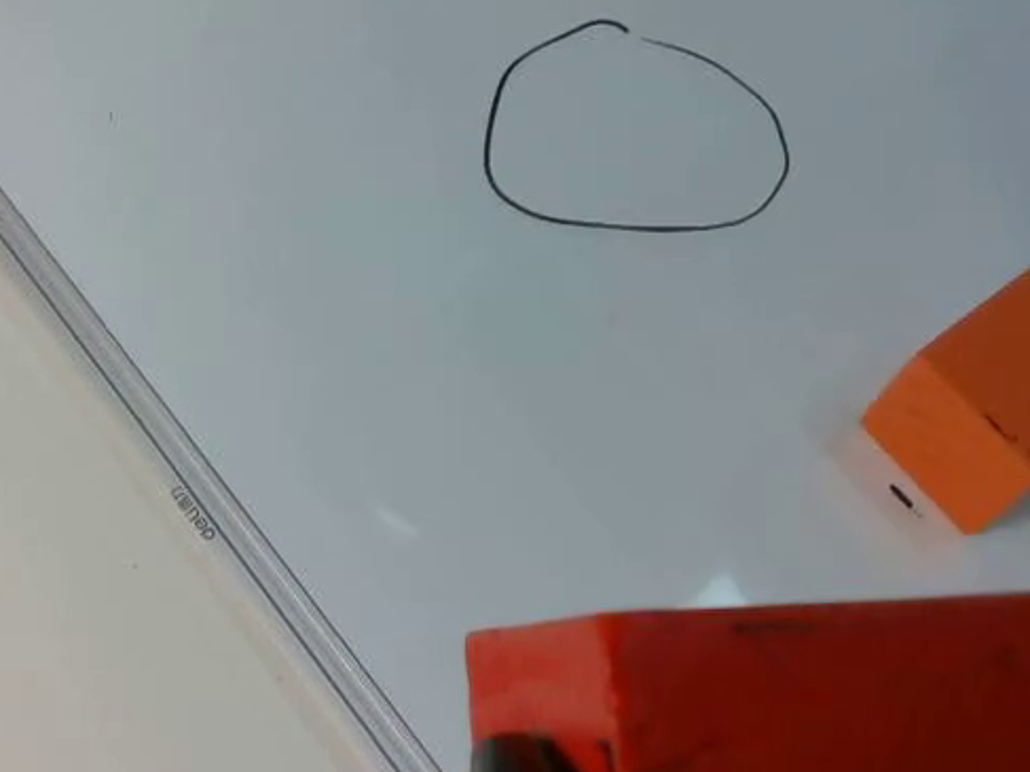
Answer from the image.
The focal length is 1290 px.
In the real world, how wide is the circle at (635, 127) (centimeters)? ~10.6 cm
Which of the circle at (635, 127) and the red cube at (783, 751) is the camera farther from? The circle
